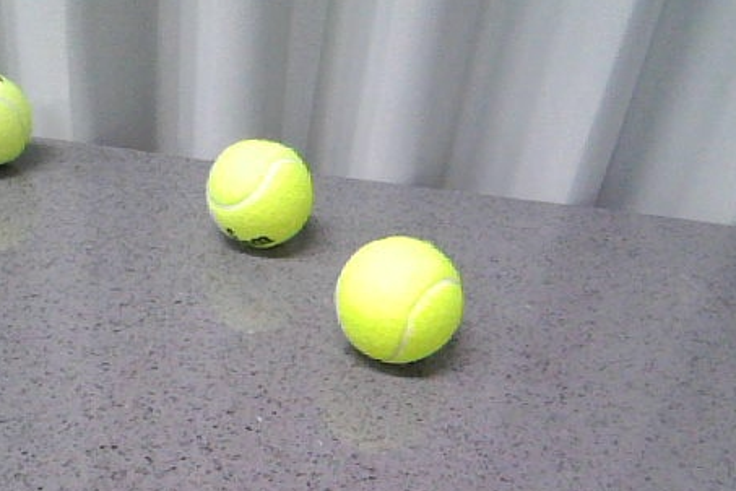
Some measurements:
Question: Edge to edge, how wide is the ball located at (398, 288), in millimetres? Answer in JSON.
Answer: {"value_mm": 63}

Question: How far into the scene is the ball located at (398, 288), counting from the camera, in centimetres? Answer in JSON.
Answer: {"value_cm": 39.2}

